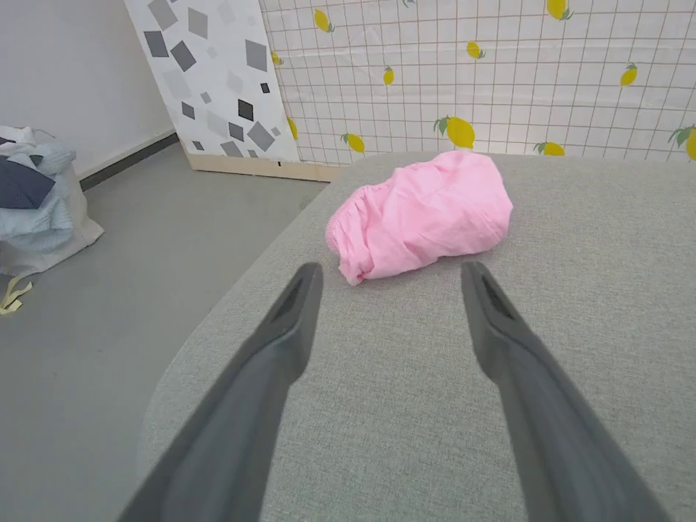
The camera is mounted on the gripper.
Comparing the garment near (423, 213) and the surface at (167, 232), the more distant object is the surface at (167, 232).
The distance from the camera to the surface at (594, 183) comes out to 38 centimeters.
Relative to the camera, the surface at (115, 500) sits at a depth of 59 centimeters.
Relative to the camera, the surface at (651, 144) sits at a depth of 79 centimeters.
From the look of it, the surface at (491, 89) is 87 centimeters from the camera.
